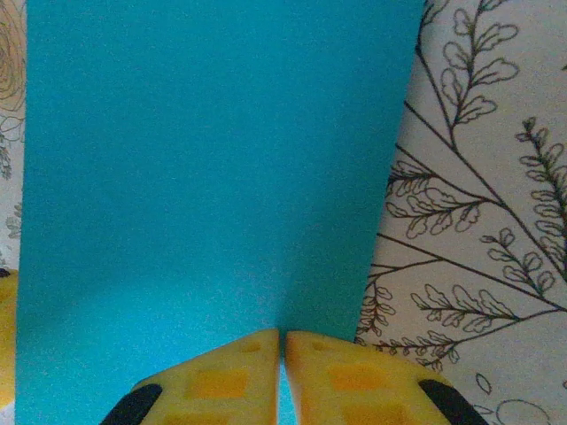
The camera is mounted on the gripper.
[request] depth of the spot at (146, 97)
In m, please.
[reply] 0.079 m
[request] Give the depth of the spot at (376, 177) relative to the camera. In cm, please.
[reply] 6.5 cm
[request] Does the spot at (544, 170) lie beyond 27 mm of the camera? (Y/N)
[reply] Y
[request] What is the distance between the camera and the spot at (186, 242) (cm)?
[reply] 8.7 cm
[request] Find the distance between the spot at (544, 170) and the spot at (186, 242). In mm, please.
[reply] 75 mm
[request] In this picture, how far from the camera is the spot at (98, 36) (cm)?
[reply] 7.8 cm
